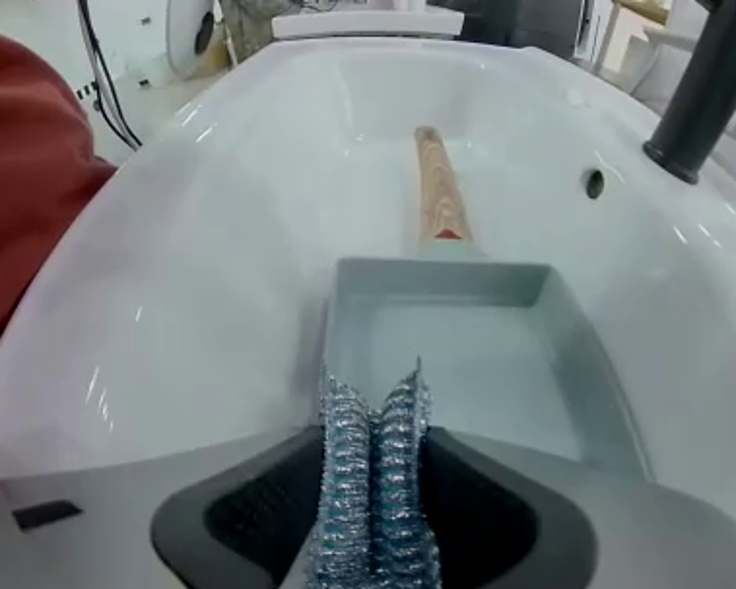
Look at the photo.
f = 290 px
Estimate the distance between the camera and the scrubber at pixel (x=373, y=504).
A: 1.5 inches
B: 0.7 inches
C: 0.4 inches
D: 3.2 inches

D

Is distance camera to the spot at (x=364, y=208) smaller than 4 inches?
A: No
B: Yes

A

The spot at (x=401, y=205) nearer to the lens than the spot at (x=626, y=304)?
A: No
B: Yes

A

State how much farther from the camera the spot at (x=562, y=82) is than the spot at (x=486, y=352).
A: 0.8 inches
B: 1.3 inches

B

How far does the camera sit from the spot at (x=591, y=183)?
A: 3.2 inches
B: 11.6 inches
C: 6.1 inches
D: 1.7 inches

C

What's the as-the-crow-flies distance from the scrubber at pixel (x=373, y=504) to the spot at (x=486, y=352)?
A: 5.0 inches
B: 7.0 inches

A

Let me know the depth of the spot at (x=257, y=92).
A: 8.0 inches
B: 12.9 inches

A

